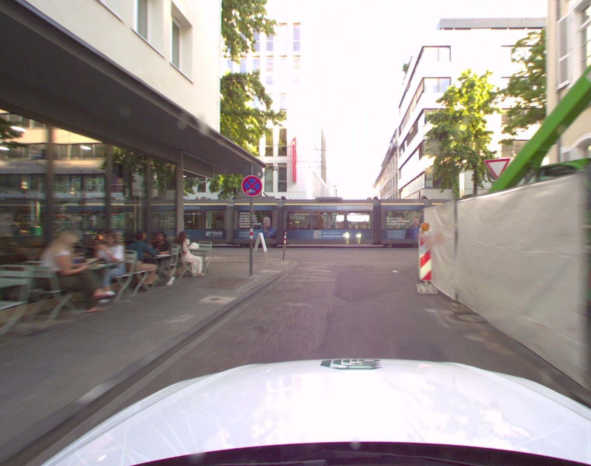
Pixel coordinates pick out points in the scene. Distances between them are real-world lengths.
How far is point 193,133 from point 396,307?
5.79m

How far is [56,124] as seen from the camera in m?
6.63

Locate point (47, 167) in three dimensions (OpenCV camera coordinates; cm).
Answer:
(-396, -106, 653)

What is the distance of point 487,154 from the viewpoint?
90.6 ft

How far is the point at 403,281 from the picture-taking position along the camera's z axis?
9.66 metres

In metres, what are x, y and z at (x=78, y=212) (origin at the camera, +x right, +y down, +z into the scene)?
(-14.71, -1.46, 27.56)

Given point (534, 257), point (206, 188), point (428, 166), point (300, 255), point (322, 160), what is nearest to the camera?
point (534, 257)

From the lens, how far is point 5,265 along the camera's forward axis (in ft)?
20.4

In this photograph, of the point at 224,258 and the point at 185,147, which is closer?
the point at 185,147

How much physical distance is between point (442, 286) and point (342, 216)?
57.4 ft

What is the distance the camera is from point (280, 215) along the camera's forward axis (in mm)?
25163

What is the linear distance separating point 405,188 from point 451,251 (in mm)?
43152

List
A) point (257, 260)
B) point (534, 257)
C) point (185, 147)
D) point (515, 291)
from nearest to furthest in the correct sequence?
point (534, 257)
point (515, 291)
point (185, 147)
point (257, 260)

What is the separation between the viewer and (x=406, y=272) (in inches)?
458

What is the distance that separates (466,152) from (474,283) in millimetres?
25786

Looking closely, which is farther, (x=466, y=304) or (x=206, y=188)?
(x=206, y=188)

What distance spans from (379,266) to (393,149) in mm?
46367

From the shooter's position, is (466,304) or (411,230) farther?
(411,230)

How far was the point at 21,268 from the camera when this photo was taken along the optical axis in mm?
6421

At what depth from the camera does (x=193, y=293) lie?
8.27m

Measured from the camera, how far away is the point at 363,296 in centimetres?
785

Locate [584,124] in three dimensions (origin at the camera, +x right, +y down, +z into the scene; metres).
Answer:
(8.37, -3.10, 9.38)

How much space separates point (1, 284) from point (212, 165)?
8183 millimetres
